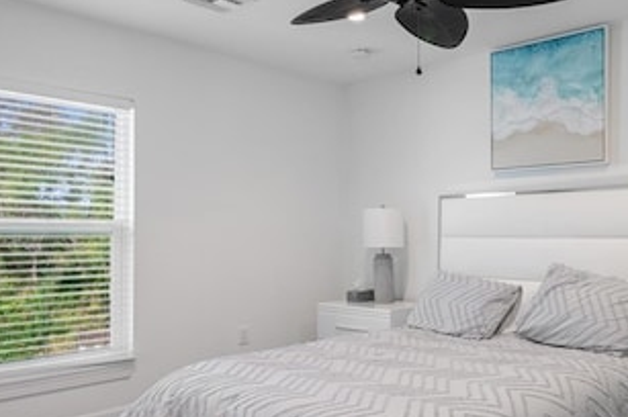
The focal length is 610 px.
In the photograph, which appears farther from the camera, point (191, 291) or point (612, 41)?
point (191, 291)

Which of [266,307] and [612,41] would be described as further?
[266,307]

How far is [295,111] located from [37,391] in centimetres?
262

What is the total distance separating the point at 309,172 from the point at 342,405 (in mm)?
3235

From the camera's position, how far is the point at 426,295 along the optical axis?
362cm

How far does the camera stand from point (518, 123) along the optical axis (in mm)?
3925

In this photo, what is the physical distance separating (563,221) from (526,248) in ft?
0.98

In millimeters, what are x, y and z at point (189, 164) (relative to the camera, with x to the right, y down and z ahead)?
(-817, -296, 4392)

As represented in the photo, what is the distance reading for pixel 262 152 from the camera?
15.7 feet

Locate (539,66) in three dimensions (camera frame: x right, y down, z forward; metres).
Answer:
(1.49, -0.93, 3.82)

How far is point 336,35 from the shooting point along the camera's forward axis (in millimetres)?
4043

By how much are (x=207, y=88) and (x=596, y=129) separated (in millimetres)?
2665

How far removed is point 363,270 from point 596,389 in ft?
9.74

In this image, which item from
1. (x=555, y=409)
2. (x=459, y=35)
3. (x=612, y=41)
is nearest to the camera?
(x=555, y=409)

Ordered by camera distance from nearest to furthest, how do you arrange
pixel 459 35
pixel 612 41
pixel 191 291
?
pixel 459 35 < pixel 612 41 < pixel 191 291

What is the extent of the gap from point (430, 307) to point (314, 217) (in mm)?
1790

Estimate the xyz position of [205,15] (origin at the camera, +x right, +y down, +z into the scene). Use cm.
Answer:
(-61, -115, 382)

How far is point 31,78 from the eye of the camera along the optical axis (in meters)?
3.80

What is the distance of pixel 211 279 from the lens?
4.47 m

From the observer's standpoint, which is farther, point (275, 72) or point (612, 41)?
point (275, 72)

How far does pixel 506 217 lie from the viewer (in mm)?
3878

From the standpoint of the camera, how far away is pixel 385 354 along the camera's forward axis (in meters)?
2.79

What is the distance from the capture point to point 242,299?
462cm
